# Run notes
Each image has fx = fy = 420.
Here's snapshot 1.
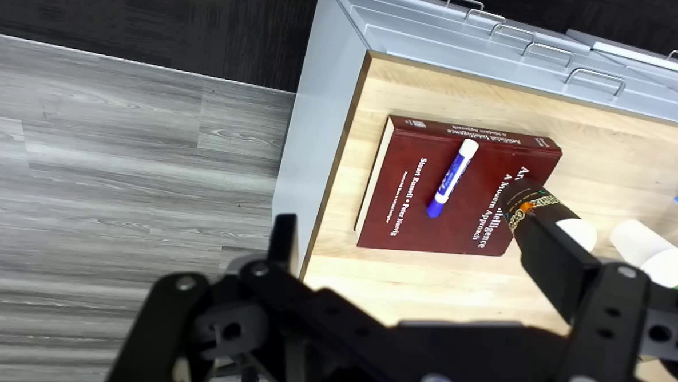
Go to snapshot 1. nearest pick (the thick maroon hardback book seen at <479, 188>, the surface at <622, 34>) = thick maroon hardback book seen at <479, 188>
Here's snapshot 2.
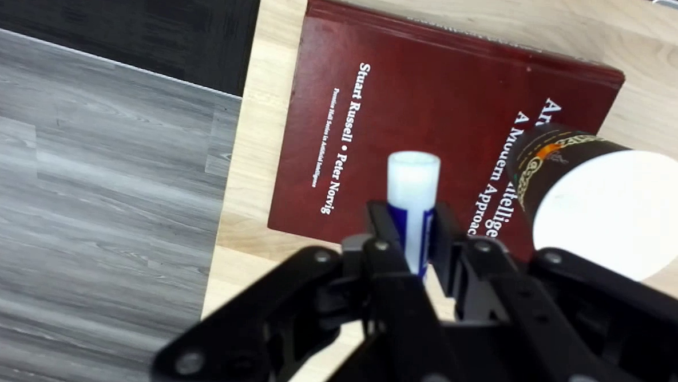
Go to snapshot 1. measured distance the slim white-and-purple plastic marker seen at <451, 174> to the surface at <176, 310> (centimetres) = 48.5
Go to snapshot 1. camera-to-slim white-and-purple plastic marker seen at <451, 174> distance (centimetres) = 54.3
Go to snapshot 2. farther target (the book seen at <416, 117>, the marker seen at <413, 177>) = book
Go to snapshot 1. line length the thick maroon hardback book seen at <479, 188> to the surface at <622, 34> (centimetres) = 127.8
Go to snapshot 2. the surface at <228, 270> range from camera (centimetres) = 44.6
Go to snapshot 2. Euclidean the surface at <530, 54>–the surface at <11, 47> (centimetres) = 144.7
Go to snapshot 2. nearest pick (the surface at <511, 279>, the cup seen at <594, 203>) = surface at <511, 279>
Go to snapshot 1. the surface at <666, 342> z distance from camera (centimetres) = 11.5
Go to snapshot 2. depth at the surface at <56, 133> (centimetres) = 131.7
